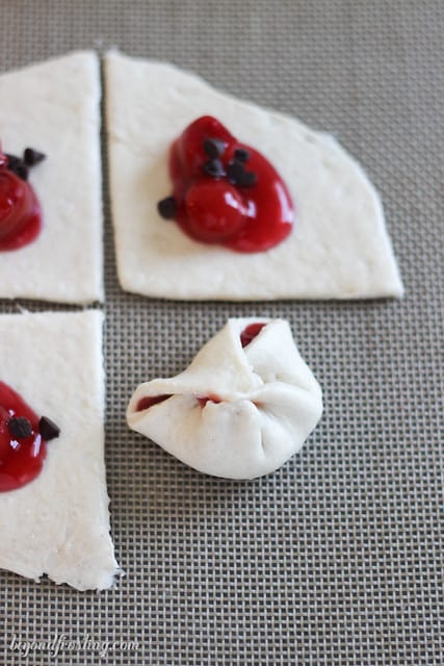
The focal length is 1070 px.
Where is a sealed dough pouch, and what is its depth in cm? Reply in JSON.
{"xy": [233, 403], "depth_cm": 28.5}
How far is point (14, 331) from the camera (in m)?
0.307
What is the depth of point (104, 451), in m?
0.303
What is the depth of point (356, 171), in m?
0.331
